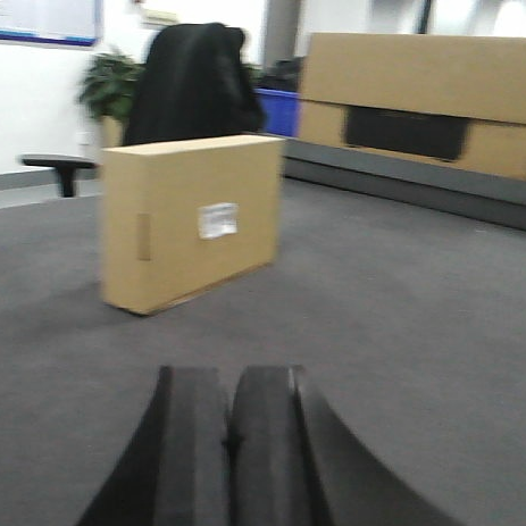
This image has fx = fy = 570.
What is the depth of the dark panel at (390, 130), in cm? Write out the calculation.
Physical span ≈ 23.7 cm
Endpoints: (345, 124), (463, 141)
Apparent span = √((463 − 345)² + (141 − 124)²) = 119 px
Depth = focal length × physical span ÷ apparent span = 570 × 23.7 ÷ 119 = 113.5 cm
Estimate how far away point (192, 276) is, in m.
0.583
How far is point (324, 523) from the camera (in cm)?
7.3
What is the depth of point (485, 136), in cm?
98.1
